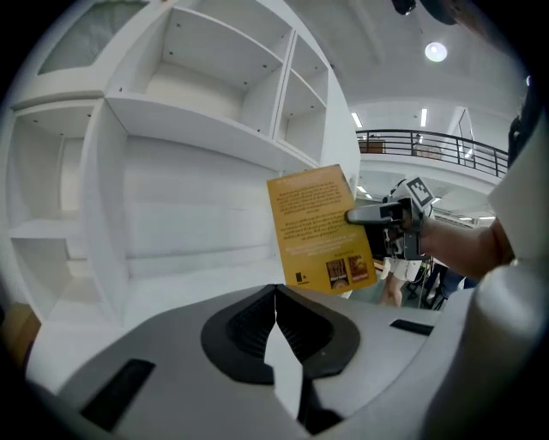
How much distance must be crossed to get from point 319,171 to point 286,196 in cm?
8.5

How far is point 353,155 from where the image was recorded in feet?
4.968

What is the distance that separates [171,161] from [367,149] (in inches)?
180.36

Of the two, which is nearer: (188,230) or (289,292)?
(289,292)

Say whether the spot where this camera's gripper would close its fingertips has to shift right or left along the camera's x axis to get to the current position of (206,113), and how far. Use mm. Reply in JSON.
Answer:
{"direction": "left", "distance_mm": 149}

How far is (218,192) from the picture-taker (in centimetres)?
50.7

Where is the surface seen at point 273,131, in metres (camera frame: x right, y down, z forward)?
(0.000, -0.256, 0.326)

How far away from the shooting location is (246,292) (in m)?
0.089

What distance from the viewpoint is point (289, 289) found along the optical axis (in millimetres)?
96

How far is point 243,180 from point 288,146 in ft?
0.896

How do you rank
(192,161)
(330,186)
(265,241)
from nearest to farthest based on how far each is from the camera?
(330,186) < (192,161) < (265,241)

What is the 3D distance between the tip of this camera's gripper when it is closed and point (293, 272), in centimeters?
11.3

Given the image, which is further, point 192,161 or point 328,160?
point 328,160

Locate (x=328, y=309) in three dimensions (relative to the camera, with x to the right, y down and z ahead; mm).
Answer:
(31, 50, 61)

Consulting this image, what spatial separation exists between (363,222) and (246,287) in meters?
0.453

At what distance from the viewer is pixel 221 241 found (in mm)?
563

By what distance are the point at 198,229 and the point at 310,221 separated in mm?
451

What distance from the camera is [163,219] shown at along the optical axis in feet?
1.273

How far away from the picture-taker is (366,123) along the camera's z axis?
139.98 inches

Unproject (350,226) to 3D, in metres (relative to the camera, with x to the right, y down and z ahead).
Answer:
(0.139, 0.010, 0.214)

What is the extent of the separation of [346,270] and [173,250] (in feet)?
1.849

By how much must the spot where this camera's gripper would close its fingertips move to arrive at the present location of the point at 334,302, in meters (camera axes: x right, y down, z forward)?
(0.029, -0.003, -0.043)

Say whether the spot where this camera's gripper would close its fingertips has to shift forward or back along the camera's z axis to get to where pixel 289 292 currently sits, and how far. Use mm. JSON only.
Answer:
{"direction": "back", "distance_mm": 20}

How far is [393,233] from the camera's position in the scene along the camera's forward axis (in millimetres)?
196

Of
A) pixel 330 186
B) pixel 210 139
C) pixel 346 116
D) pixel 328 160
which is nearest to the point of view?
pixel 330 186

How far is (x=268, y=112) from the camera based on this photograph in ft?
1.063
